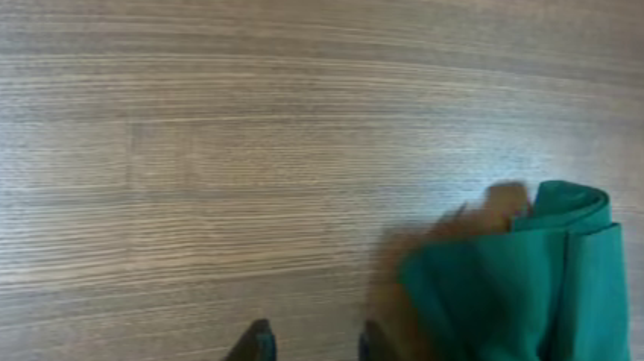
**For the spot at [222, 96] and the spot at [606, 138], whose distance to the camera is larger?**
Looking at the spot at [222, 96] and the spot at [606, 138], the one further back is the spot at [606, 138].

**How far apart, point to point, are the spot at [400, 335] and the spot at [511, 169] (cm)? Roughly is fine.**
The distance from the spot at [400, 335] to the spot at [511, 169] is 16 centimetres.

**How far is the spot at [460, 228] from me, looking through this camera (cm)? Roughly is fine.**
The depth of the spot at [460, 228] is 39 centimetres.

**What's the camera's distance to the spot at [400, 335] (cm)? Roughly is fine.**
Seen from the camera, the spot at [400, 335] lies at a depth of 37 centimetres.

